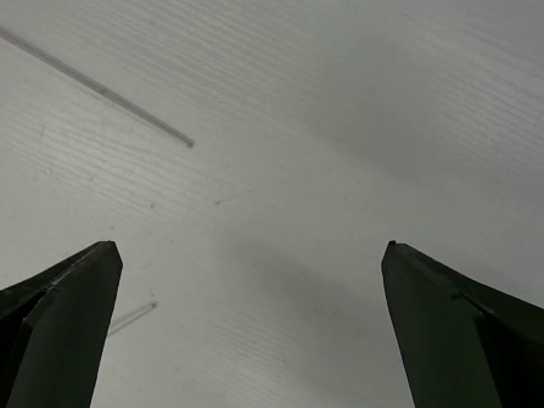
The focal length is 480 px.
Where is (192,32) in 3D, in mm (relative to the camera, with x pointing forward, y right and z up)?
(214, -36, 78)

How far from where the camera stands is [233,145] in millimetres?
228

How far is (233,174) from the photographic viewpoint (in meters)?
0.233

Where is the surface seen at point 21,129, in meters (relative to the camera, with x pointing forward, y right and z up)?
(0.247, -0.134, 0.040)

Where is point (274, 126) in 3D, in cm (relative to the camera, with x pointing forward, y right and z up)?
(22.1, 0.1, 3.6)

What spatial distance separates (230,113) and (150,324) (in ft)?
0.429

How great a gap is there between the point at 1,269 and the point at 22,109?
0.102 metres

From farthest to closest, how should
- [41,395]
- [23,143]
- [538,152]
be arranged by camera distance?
[23,143] > [538,152] > [41,395]

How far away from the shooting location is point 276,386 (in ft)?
0.882

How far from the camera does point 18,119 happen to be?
24.5 centimetres

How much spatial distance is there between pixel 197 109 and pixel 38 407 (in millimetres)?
157

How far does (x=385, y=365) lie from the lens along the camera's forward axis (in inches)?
9.90

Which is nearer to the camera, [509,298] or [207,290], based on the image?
[509,298]

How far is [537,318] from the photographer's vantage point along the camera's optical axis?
8.7 cm

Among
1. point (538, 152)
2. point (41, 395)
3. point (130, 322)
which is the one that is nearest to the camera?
point (41, 395)

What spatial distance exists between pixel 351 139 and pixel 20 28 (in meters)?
0.172

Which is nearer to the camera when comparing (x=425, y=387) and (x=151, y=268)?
(x=425, y=387)

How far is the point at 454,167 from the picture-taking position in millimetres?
212

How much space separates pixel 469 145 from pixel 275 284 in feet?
0.371

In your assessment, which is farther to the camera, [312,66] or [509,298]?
[312,66]

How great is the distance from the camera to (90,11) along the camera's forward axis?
22.0cm

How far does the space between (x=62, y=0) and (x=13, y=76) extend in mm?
49

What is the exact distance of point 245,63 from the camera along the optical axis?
0.214 m
